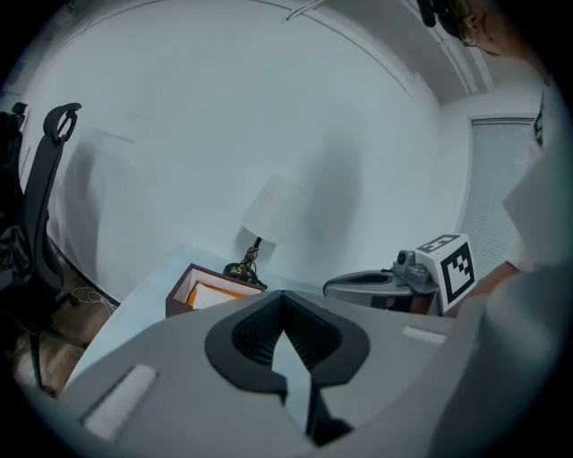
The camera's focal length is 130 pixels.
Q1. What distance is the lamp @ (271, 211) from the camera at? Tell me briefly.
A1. Looks like 354mm.

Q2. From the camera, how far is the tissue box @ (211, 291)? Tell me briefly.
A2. The tissue box @ (211, 291) sits about 252mm away.

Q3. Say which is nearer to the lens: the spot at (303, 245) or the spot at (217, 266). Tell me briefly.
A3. It's the spot at (217, 266).

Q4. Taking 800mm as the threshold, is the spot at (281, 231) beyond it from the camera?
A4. no

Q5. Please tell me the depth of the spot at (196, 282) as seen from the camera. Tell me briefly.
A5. About 279mm.

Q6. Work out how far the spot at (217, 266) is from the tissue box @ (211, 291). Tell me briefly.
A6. It comes to 236mm.

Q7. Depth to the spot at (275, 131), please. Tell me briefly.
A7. Roughly 438mm from the viewpoint.

